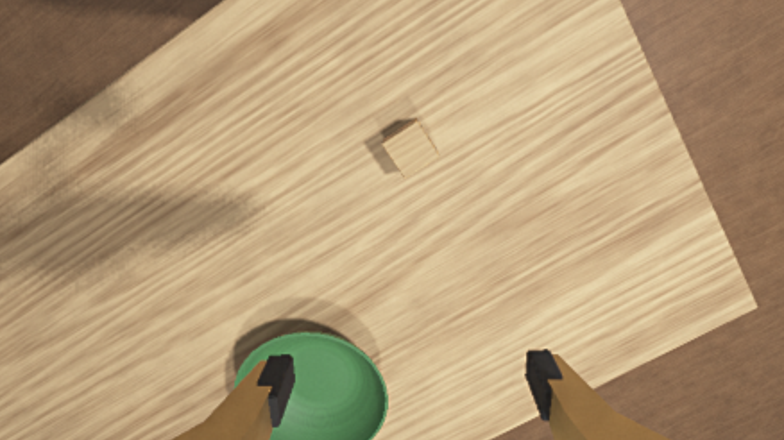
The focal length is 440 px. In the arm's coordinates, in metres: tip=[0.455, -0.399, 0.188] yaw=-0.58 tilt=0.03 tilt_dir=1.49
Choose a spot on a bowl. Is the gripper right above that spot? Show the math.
Bowl: pixel (324, 396)
Spot straight below the gripper: (412, 174)
Error right in the picture ≈ -0.095 m
Error up in the picture ≈ -0.247 m
Picture right, in the arm's axes = (cos(yaw), sin(yaw)) = (cos(-0.58), sin(-0.58)) = (0.836, -0.548)
Picture up, in the arm's axes = (-sin(yaw), cos(yaw)) = (0.548, 0.836)
Move = error right * picture right + error up * picture up = -0.095 * (0.836, -0.548) + (-0.247) * (0.548, 0.836) = (-0.215, -0.154) m
Target = tip + move = (0.455, -0.399) + (-0.215, -0.154) = (0.240, -0.553) m
Distance to move = sqrt((-0.215)^2 + (-0.154)^2) = 0.264 m
Lined up (within 0.02 m)? 0.264 >= 0.02, so no
